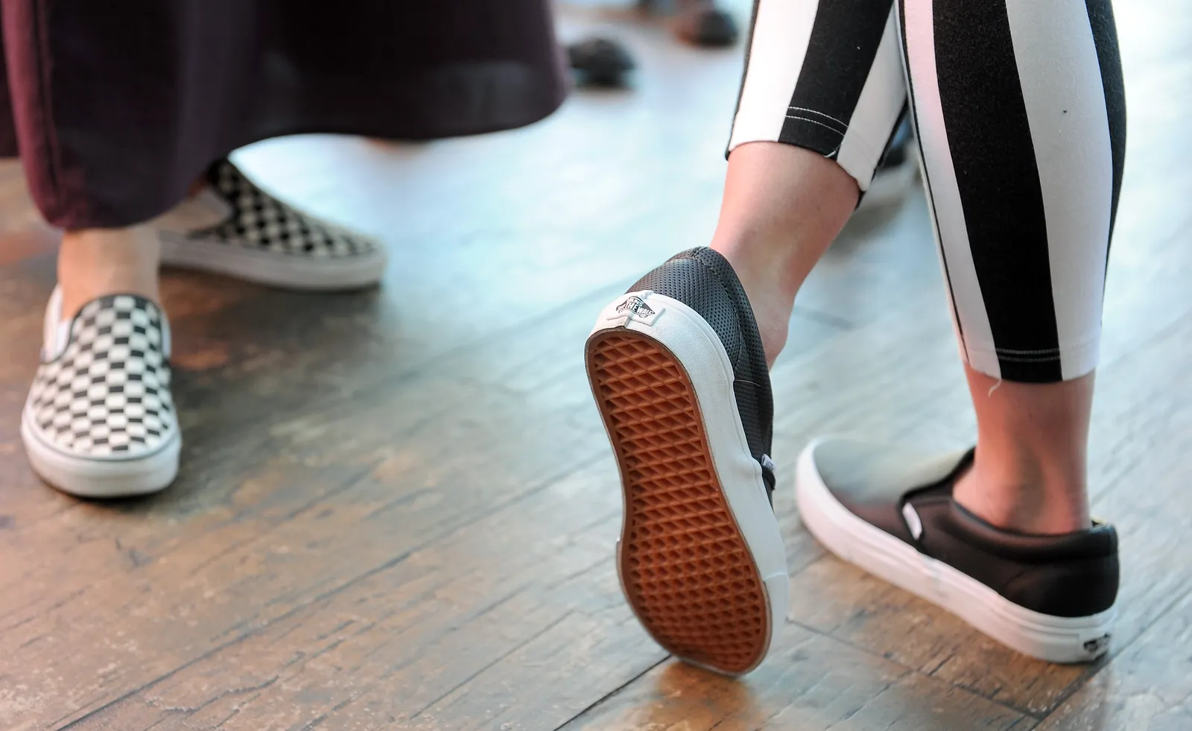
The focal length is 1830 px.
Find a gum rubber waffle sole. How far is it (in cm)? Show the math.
Location: (676, 510)
Edge pixels: (619, 329), (728, 673)
Size in pixels = sqrt((728 - 619)^2 + (673 - 329)^2) = 361 px
Physical size ≈ 23.8 cm
Depth = focal length * physical size / size in pixels = 1830 * 23.8 / 361 = 120.6 cm
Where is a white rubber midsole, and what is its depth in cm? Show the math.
Location: (718, 431)
Edge pixels: (657, 295), (786, 613)
Size in pixels = sqrt((786 - 657)^2 + (613 - 295)^2) = 343 px
Physical size ≈ 21.8 cm
Depth = focal length * physical size / size in pixels = 1830 * 21.8 / 343 = 116.3 cm
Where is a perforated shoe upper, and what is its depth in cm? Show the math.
Location: (732, 331)
Edge pixels: (687, 252), (772, 490)
Size in pixels = sqrt((772 - 687)^2 + (490 - 252)^2) = 253 px
Physical size ≈ 16.3 cm
Depth = focal length * physical size / size in pixels = 1830 * 16.3 / 253 = 117.9 cm
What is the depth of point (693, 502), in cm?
119.1
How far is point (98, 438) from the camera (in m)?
1.525
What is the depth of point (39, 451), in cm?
154.3
